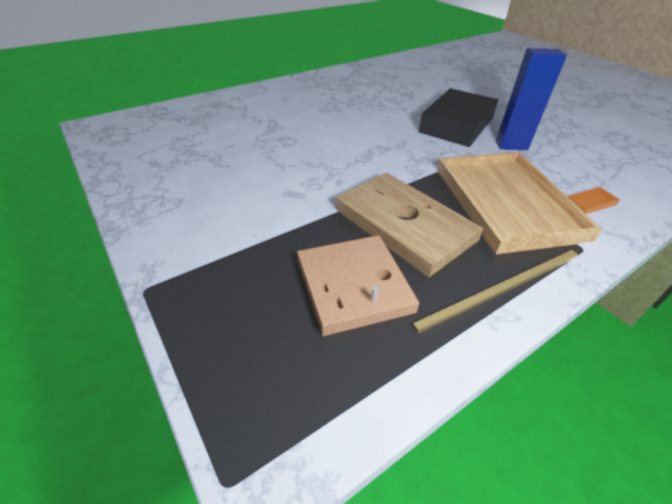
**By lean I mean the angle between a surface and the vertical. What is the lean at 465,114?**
~90 degrees.

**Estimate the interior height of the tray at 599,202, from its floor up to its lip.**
~0.8 cm.

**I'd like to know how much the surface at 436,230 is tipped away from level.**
~0 degrees.

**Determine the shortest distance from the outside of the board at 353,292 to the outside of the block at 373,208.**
~0.8 cm.

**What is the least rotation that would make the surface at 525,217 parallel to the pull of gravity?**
~90 degrees.

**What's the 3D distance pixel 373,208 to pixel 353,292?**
~15.8 cm.

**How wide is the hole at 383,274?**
~1.9 cm.

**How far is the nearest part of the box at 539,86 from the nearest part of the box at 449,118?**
~3.3 cm.

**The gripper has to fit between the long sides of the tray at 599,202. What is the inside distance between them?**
~3.1 cm.

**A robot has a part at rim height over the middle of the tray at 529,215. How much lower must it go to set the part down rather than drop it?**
~1.6 cm.

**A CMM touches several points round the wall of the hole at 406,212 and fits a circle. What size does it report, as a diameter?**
~3.7 cm.

